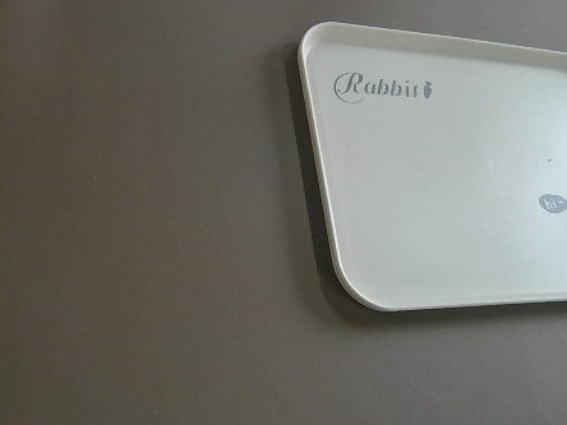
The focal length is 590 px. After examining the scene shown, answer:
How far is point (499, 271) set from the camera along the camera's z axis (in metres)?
0.427

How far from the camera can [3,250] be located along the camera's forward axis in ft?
1.031

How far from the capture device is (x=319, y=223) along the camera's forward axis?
0.391m

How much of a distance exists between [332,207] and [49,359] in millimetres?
198

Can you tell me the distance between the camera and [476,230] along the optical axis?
434mm

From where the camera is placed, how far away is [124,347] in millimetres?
317

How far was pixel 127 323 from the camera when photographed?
0.322 meters

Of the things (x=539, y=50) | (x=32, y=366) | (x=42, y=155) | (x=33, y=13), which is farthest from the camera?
(x=539, y=50)

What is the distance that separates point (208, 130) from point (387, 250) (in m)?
0.143

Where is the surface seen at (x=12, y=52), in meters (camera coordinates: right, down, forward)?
(-0.167, -0.098, 0.361)

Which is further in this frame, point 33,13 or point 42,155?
point 33,13

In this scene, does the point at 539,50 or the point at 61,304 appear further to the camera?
the point at 539,50

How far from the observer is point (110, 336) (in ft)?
1.040

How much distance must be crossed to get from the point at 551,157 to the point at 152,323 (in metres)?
0.349

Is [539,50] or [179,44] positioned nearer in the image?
[179,44]

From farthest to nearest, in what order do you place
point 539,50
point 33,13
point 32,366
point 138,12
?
point 539,50, point 138,12, point 33,13, point 32,366

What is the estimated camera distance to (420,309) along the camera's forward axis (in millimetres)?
392

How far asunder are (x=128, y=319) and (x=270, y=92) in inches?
7.41

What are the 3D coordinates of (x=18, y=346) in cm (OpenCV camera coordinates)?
(-13.6, 6.9, 29.9)

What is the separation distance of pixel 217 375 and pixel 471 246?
207mm

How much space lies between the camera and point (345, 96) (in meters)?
0.440

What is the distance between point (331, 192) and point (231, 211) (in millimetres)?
73

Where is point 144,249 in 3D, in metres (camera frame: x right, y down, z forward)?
(-0.080, 0.022, 0.342)
